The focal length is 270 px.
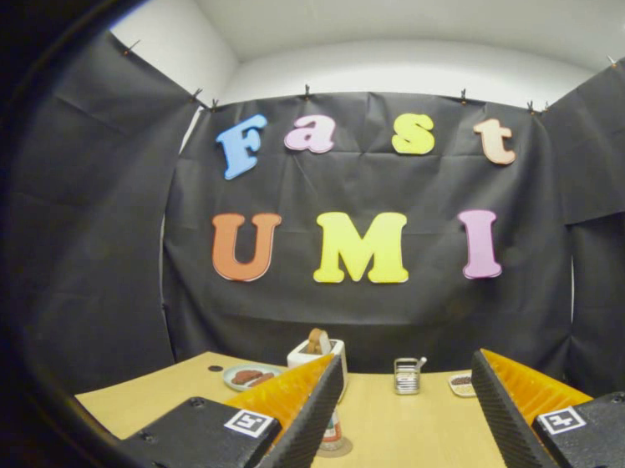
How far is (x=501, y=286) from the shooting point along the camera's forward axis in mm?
815

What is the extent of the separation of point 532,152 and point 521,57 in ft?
3.709

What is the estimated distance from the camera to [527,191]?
0.879 metres

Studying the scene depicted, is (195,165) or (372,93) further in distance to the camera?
(195,165)

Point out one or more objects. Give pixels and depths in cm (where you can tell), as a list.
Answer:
- round brownish coaster (342, 450): 37.3 cm
- small dish (462, 384): 57.5 cm
- white toaster (317, 353)
- clear ribbed cup (408, 376)
- wooden table (406, 465)

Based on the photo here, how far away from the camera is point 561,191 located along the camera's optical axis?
32.11 inches

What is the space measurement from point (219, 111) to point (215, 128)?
0.178 metres

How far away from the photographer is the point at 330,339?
92.0cm

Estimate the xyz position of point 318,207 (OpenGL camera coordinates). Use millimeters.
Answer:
(22, 122, -1101)

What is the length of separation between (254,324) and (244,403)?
3.331 ft

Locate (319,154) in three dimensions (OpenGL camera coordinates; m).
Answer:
(0.013, 0.399, -1.176)

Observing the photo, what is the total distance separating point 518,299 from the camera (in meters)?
0.780

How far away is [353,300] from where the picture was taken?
0.949 meters

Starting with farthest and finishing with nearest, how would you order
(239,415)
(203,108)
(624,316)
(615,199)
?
1. (203,108)
2. (615,199)
3. (624,316)
4. (239,415)

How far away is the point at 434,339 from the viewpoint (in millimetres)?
831

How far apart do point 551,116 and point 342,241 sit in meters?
1.275

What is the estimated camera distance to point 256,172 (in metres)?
1.250
